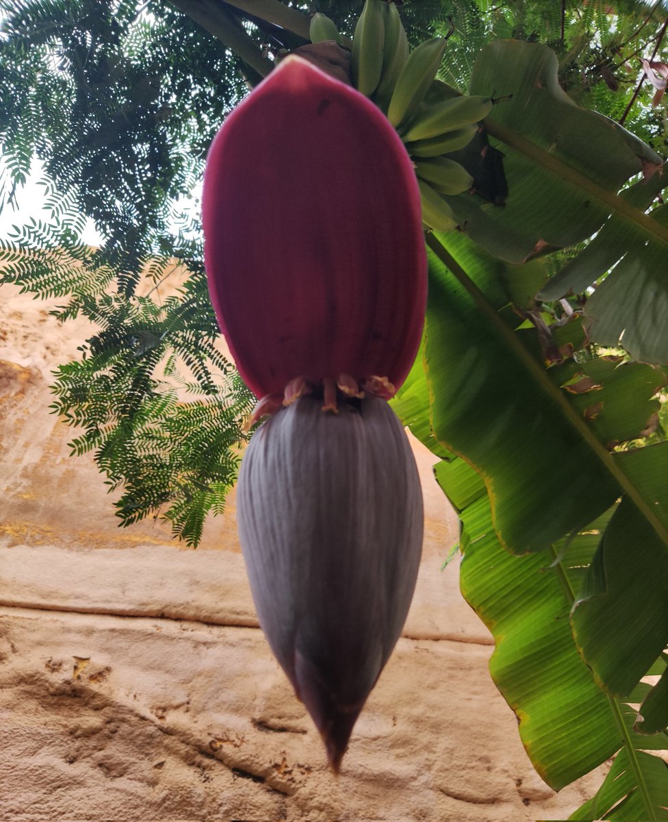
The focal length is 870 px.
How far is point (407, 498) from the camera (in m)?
0.44
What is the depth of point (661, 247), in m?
0.90
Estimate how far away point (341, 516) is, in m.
0.41
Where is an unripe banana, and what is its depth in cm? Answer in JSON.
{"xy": [449, 116], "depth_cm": 71.9}
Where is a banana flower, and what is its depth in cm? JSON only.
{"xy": [320, 377], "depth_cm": 49.1}
